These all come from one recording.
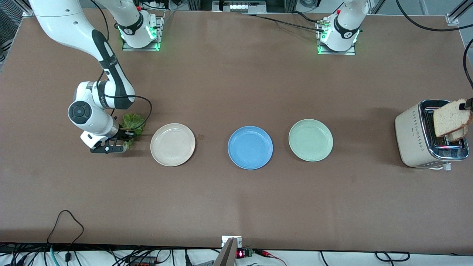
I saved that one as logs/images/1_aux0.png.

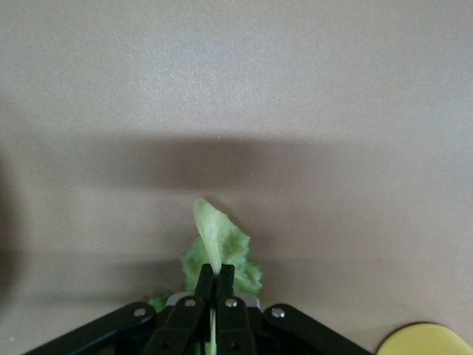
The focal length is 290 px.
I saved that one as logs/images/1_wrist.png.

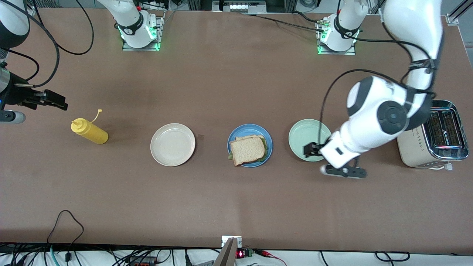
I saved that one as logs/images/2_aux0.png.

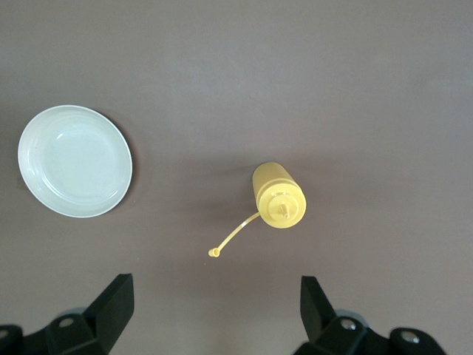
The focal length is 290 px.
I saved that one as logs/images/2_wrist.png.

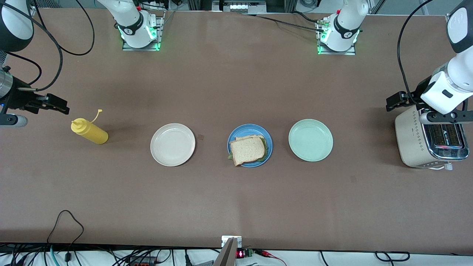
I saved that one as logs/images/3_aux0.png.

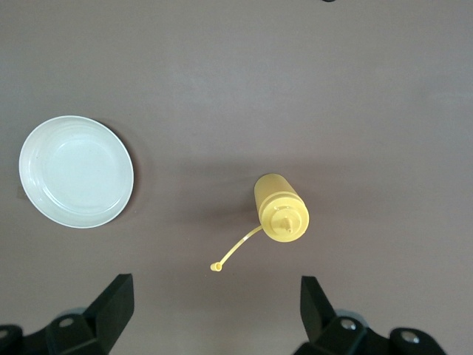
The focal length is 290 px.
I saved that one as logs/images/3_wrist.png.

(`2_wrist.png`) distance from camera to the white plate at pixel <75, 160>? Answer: 51.6 cm
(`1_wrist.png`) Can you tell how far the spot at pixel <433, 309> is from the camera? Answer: 19.0 cm
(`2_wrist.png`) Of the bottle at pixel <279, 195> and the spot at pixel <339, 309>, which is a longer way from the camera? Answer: the spot at pixel <339, 309>
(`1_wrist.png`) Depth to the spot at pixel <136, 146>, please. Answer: 16.0 cm
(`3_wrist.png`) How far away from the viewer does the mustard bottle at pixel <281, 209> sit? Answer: 35.5 cm
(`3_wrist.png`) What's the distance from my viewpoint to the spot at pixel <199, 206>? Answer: 53.1 cm
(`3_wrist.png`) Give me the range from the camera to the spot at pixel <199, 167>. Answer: 51.7 cm
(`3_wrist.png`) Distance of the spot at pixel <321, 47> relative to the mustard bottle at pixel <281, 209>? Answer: 29.9 cm
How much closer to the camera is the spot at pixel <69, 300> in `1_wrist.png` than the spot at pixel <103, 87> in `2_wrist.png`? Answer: 31.9 cm
